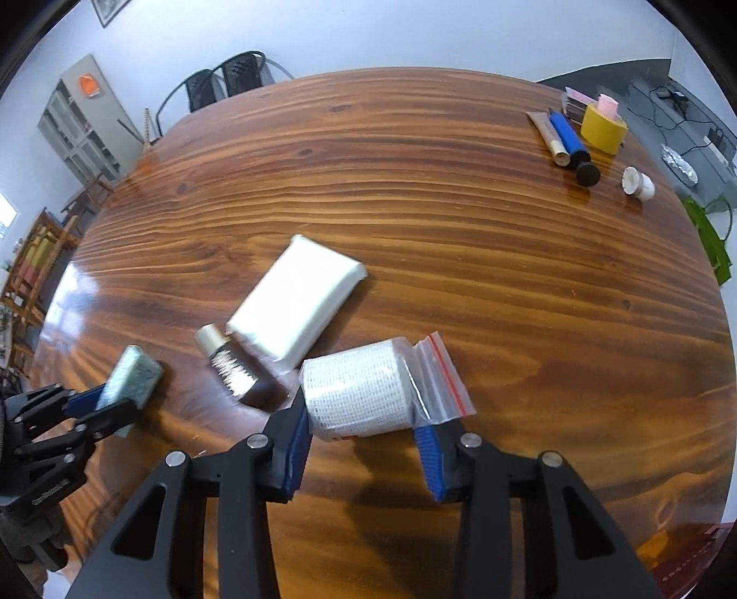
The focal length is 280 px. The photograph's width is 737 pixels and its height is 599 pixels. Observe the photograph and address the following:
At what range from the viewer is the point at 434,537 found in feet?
0.344

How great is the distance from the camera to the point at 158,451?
0.466ft

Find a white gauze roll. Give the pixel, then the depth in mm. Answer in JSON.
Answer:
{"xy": [357, 390], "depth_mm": 103}

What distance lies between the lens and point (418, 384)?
101 mm

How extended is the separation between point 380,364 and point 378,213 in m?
0.129

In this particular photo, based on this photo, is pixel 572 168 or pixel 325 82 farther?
pixel 325 82

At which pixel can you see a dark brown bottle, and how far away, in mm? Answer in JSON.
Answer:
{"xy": [248, 376], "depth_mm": 137}

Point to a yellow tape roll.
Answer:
(604,124)

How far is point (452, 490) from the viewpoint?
6.4cm

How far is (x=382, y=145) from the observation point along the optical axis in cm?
23.7

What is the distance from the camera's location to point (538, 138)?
221 millimetres

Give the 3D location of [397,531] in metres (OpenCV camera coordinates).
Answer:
(0.017, 0.106, 0.109)

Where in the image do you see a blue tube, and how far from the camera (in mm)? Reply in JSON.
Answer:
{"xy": [569, 138], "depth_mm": 189}

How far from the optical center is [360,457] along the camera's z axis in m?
0.129

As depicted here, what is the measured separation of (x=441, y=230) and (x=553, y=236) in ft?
0.284

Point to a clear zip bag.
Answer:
[438, 377]

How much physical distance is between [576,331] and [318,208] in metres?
0.202

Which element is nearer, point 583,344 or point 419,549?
point 419,549

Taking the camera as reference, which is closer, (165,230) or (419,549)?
(419,549)

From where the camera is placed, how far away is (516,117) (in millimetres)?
244

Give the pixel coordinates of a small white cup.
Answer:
(637, 184)

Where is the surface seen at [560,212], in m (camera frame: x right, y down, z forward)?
(0.156, -0.082, 0.174)

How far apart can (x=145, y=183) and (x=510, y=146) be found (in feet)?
1.726
